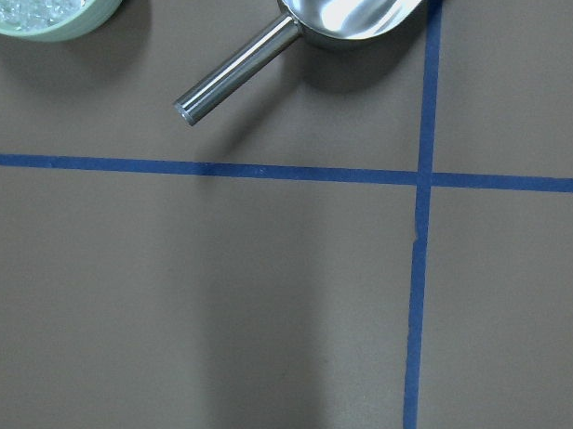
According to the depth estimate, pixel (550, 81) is 296 mm from the camera.
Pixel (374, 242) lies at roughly 312 mm from the camera.
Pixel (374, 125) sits 311 mm from the camera.
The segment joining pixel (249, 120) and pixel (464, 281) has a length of 195 mm.
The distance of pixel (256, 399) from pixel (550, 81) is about 312 mm.
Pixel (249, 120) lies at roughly 322 mm from the camera.
